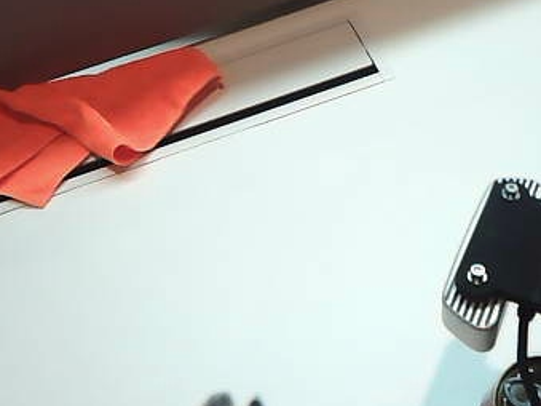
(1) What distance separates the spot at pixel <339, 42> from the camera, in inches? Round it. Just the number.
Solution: 28
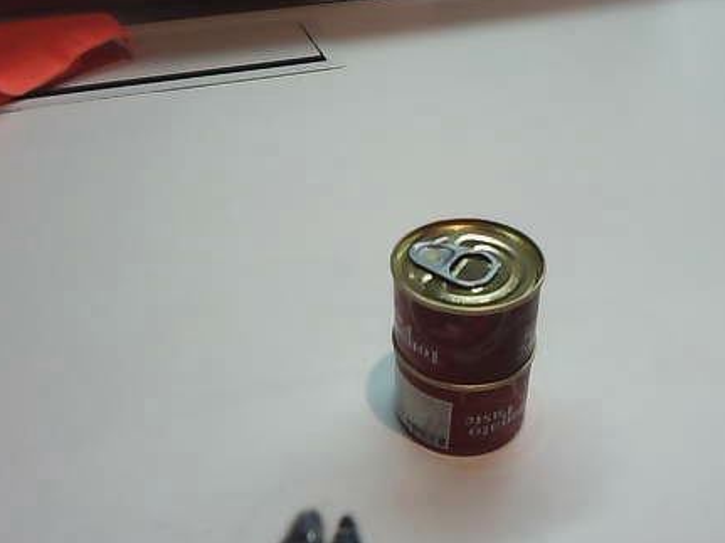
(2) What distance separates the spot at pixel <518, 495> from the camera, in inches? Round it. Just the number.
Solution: 11
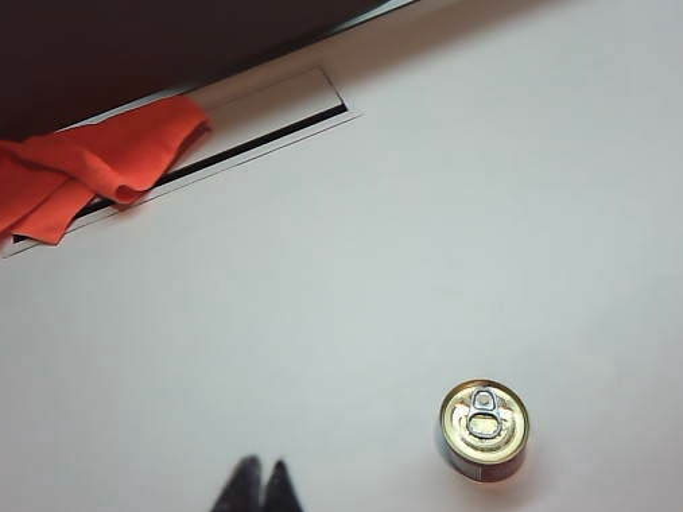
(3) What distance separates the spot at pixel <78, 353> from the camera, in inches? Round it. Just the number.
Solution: 21
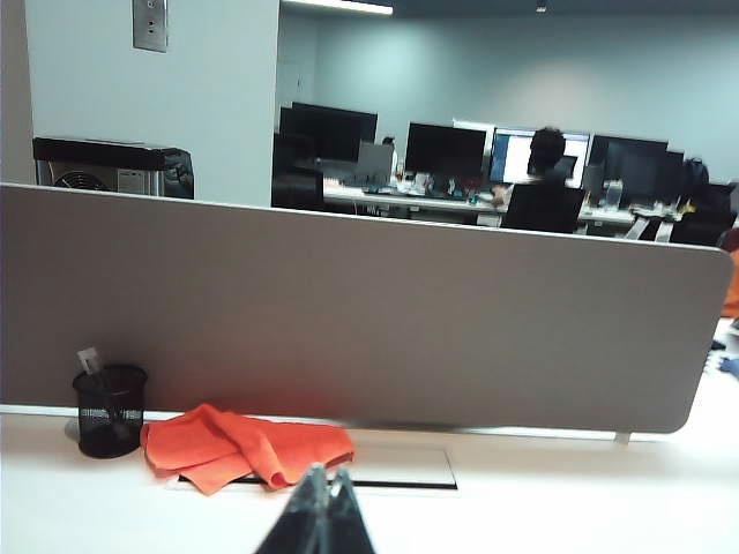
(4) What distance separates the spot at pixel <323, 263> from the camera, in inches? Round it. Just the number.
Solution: 29
